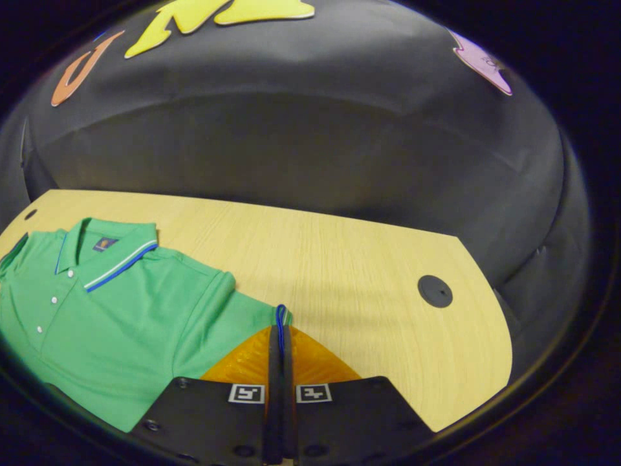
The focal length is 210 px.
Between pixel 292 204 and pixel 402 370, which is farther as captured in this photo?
pixel 292 204

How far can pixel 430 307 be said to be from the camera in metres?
0.187

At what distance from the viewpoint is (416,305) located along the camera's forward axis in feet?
0.613

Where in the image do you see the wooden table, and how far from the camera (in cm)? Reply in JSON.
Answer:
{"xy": [355, 259], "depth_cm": 23.8}

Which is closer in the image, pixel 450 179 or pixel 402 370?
pixel 402 370

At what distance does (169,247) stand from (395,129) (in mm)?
333

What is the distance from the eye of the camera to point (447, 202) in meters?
0.300

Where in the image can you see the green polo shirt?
(103,310)

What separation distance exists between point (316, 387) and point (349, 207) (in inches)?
11.42

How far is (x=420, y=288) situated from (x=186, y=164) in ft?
1.243

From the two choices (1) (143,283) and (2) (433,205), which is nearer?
(1) (143,283)

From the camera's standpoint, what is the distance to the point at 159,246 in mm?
194

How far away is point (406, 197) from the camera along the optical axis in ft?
0.992

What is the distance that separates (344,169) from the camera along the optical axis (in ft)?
0.911

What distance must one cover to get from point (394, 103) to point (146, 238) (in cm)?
36.9

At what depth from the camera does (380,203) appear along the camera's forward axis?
0.314 meters

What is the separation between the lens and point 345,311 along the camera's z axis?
171 mm

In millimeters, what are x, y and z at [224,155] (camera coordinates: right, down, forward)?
(-119, -129, 261)

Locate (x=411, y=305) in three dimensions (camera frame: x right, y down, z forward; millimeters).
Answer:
(108, 84, 186)
